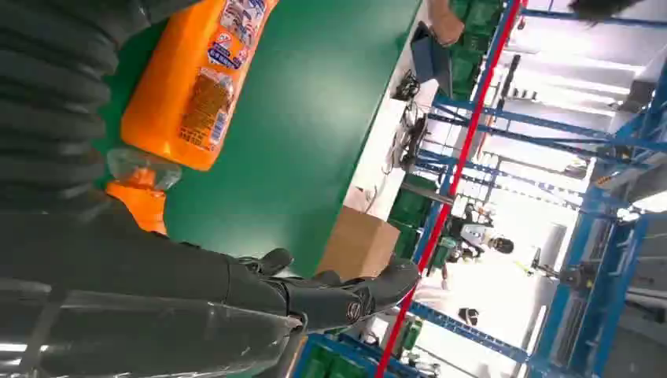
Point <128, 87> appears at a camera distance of 28.3 centimeters.
